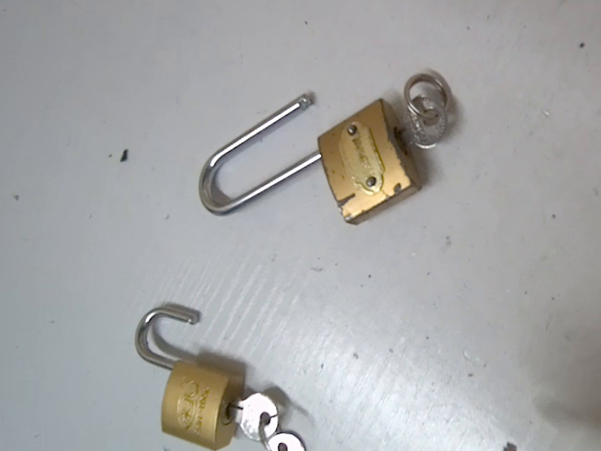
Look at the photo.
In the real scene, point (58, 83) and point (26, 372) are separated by 115 mm, point to point.
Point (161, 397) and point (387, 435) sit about 95 mm from each other.
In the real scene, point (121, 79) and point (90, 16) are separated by 32 mm, point to point.
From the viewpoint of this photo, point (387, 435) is 156 mm away.
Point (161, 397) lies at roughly 211 mm from the camera.
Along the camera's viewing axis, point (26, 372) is 253 mm out.
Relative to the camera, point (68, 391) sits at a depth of 239 mm.
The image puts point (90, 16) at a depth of 243 mm.
